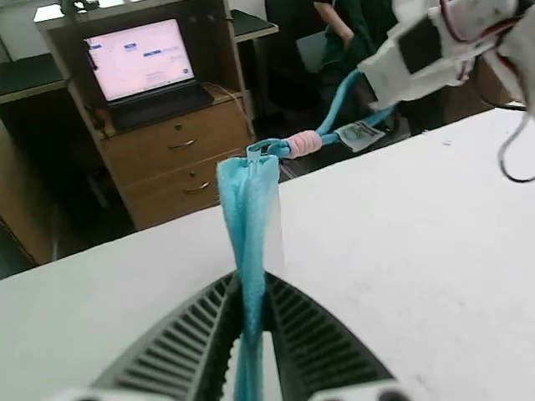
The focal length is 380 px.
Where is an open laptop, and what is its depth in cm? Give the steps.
Pixel: (138, 58)
Endpoints: (98, 85), (190, 61)
Apparent span = √((190 − 98)² + (85 − 61)²) = 95 px
Actual span ≈ 32.6 cm
Depth = focal length × actual span ÷ apparent span = 380 × 32.6 ÷ 95 = 130.4 cm
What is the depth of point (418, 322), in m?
0.403
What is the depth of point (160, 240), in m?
0.569
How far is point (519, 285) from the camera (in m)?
0.423
